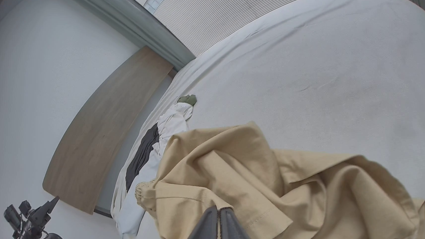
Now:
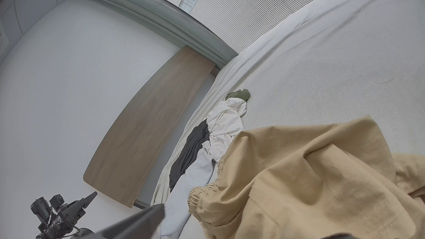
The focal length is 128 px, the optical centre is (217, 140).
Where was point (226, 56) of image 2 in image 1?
[184, 59]
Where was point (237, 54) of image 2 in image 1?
[194, 58]
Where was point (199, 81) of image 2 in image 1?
[155, 83]
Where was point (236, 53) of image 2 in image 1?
[194, 57]
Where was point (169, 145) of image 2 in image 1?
[125, 147]
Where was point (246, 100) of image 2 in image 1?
[192, 105]
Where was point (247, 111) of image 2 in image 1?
[192, 115]
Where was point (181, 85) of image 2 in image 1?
[138, 86]
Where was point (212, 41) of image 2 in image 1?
[171, 43]
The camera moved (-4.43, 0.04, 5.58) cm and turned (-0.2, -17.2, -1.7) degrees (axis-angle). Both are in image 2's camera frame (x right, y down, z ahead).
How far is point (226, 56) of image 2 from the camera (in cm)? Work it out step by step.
In image 1: (184, 59)
Lens distortion: too large to triangulate
Estimated depth ≈ 114.6 cm
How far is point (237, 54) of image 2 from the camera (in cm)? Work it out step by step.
In image 1: (194, 58)
Lens distortion: too large to triangulate
Estimated depth ≈ 110.5 cm
